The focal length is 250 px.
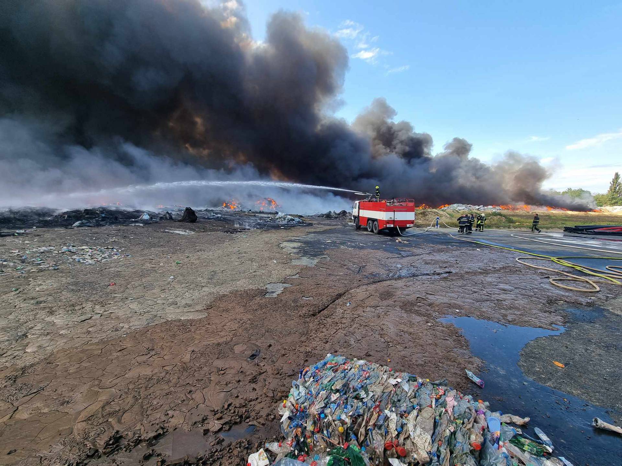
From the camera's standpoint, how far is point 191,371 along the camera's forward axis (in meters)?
3.04

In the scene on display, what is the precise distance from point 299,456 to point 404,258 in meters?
8.05

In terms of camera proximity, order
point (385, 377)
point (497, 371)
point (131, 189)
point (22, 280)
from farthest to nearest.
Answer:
point (131, 189)
point (22, 280)
point (497, 371)
point (385, 377)

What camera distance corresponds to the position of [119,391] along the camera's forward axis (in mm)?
2691

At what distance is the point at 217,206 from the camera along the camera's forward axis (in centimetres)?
3359

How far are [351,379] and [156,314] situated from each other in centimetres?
375

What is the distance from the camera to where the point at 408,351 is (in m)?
3.49

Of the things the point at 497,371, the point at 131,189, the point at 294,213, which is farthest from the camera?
the point at 294,213

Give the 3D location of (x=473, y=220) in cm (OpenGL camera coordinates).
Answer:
(1220, 91, -1867)

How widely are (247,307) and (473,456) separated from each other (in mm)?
3868

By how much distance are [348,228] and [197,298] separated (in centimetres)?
1564

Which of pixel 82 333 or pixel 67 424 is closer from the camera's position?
pixel 67 424

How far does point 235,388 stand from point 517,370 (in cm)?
359

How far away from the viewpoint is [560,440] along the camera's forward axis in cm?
225

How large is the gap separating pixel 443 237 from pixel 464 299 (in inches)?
433

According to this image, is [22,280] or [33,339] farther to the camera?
[22,280]

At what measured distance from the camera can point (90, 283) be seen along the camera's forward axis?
18.7 feet

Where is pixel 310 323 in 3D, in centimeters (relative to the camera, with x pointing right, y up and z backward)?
(0, -156, -429)

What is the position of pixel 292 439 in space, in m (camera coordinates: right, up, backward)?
(-0.15, -1.75, -2.10)

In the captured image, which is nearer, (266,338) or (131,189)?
(266,338)

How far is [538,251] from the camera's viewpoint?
11.1m

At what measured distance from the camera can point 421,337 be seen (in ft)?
12.7

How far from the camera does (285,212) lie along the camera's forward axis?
35.1 m
